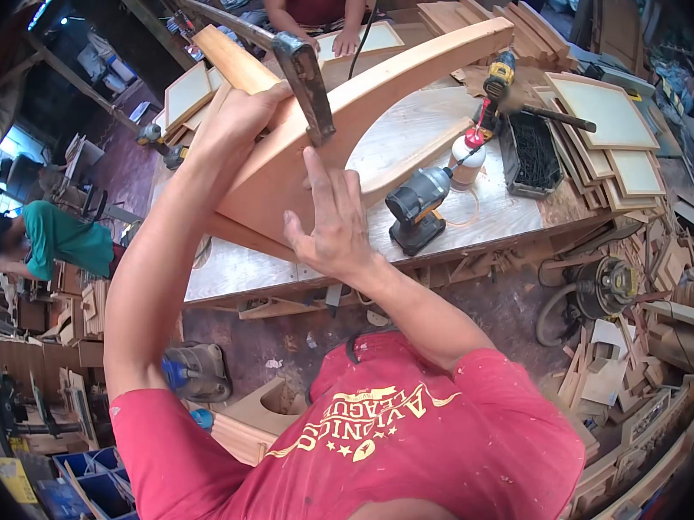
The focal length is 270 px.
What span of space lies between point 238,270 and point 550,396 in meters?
1.625

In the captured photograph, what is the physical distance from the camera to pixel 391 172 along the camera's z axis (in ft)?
1.850

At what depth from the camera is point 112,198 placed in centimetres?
227.0

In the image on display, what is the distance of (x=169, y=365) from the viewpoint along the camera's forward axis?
1081 mm

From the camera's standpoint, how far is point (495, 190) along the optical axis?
563 millimetres

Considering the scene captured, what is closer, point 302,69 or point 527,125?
point 302,69

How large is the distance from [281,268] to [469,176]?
479 mm

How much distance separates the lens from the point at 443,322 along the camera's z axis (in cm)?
33.2

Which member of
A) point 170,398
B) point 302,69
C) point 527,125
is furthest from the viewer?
point 527,125

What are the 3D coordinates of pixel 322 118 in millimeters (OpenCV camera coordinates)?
(-21, -122, 208)

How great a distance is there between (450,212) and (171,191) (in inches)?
21.50

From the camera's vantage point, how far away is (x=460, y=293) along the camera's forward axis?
1.295m

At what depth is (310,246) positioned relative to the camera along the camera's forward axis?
30.6 cm

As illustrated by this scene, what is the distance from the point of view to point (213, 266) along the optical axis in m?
0.675

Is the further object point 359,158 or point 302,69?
point 359,158

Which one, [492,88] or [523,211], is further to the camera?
[523,211]

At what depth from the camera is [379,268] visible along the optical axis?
0.333m

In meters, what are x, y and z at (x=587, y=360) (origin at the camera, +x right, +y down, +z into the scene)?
(1.422, 0.603, 0.999)

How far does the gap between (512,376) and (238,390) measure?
1702 millimetres

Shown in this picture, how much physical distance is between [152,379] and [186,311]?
1.816 metres

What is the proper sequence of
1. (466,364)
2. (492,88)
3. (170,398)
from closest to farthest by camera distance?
(170,398) < (466,364) < (492,88)

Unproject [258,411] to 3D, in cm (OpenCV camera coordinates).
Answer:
(-39.4, 67.9, 101.1)

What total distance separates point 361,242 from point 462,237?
0.340 meters
